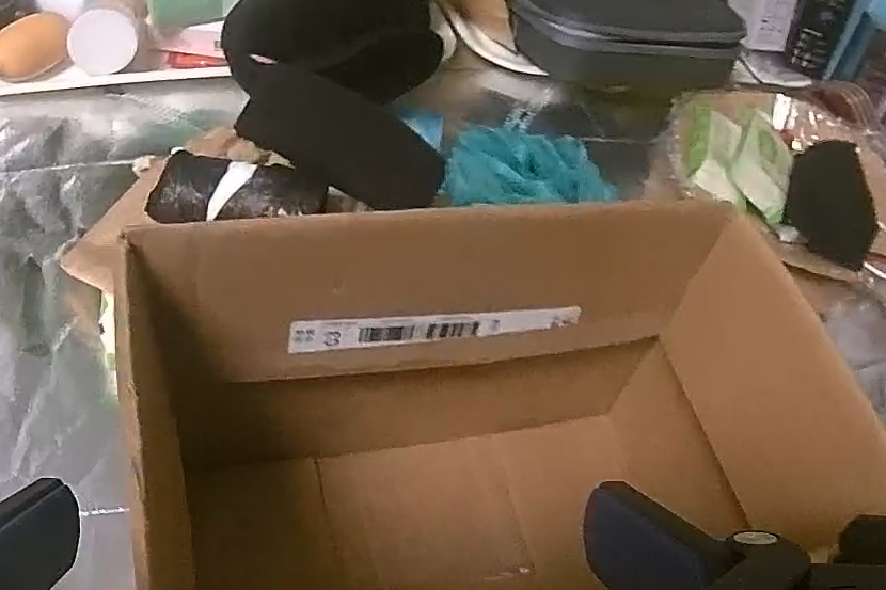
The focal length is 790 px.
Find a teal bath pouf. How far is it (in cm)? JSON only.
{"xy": [517, 166], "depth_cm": 42.2}
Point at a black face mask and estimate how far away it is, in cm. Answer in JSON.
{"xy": [832, 198], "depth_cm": 53.4}
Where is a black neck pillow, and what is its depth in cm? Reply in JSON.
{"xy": [330, 33], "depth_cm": 50.5}
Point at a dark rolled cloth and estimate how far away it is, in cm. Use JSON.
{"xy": [234, 198], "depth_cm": 41.8}
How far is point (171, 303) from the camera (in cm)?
28.6
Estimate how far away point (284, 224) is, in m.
0.28
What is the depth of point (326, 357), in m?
0.32
